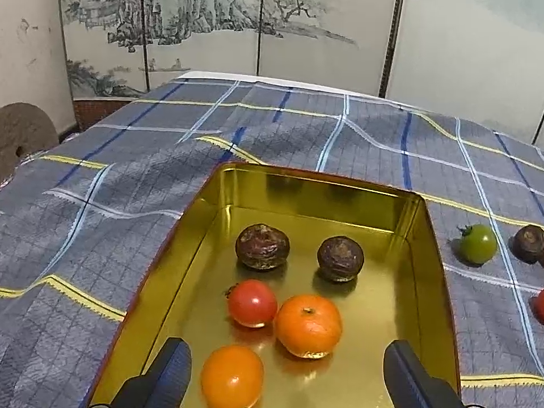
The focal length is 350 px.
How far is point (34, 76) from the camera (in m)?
1.16
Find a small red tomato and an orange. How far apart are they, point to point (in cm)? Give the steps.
Small red tomato: at (251, 302), depth ≈ 21.3 cm
Orange: at (307, 322), depth ≈ 19.7 cm
Gap in the image plane ≈ 3.5 cm
Depth gap = 21.3 − 19.7 = 1.6 cm
Distance = √(gap in the image plane² + depth gap²) = √(3.5² + 1.6²) = 3.8 cm
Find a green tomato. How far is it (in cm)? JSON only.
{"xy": [477, 240], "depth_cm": 27.4}
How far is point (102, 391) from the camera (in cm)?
14.2
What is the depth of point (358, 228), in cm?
30.9
